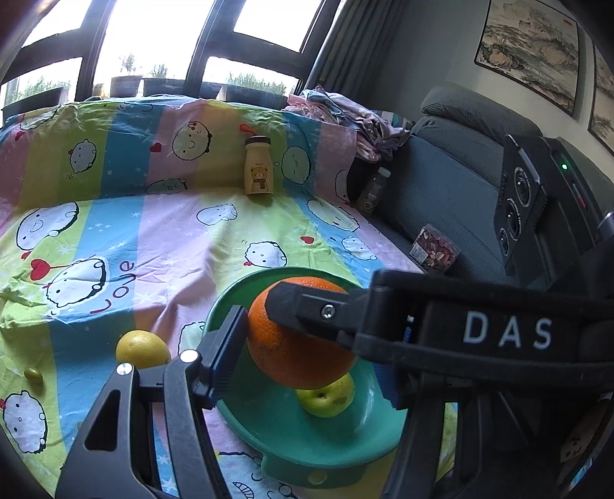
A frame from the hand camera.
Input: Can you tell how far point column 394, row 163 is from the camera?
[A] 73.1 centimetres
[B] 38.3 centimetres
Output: A
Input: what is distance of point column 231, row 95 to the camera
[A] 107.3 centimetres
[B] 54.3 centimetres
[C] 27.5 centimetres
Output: A
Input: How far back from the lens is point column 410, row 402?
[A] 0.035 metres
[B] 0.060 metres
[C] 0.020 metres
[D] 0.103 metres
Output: B
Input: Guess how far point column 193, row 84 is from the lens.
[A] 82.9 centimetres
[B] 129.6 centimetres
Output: A
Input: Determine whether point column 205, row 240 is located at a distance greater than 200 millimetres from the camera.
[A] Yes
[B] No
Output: A
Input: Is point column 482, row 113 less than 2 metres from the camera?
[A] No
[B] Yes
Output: B
